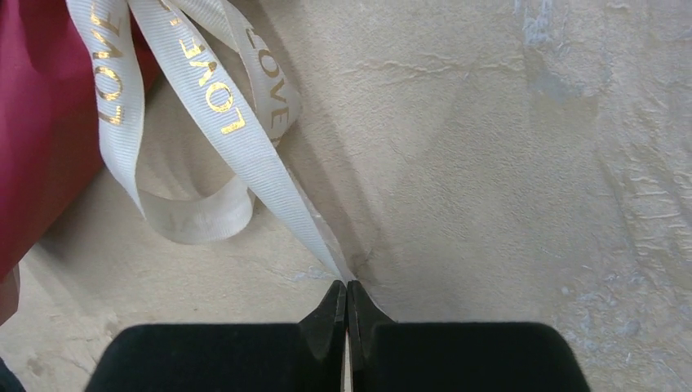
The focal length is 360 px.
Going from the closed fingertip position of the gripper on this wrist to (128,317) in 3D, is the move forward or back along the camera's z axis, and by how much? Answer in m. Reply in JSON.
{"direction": "forward", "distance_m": 0.050}

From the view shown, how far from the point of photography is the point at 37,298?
0.21m

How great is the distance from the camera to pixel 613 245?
0.13m

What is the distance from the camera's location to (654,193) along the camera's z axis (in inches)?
4.86

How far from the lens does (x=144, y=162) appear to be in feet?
0.55

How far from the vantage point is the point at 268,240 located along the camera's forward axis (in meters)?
0.16

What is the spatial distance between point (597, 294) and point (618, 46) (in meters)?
0.09

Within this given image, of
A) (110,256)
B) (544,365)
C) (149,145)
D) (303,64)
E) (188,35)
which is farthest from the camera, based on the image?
(110,256)

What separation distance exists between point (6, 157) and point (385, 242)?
140 millimetres

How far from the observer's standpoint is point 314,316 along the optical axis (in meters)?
0.10

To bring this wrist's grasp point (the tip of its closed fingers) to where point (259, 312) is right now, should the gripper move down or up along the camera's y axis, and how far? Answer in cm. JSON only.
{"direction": "down", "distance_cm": 2.0}

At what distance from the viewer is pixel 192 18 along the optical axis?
129 mm

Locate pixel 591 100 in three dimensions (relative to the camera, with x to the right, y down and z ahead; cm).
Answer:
(8.2, -3.4, 12.0)

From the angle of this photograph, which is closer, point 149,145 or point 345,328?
point 345,328

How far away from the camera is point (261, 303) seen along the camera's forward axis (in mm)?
174

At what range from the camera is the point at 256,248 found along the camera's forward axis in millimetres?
166

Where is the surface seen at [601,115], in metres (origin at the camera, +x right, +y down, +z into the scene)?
(0.086, -0.029, 0.121)

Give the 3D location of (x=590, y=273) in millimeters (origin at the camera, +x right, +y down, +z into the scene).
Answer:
(92, 28, 136)

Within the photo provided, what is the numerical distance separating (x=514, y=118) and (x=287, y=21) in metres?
0.09

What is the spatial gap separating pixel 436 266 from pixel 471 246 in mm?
17

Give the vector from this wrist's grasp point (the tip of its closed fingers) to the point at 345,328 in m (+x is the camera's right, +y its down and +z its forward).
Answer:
(0.001, -0.002, -0.053)

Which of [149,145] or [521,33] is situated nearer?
[521,33]

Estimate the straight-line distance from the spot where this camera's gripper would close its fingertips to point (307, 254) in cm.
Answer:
2.6

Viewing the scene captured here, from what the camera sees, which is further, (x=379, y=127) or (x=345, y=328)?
(x=379, y=127)

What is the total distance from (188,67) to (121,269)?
0.421 ft

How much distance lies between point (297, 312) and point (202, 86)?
10.9cm

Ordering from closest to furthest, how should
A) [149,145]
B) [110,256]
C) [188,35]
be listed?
[188,35], [149,145], [110,256]
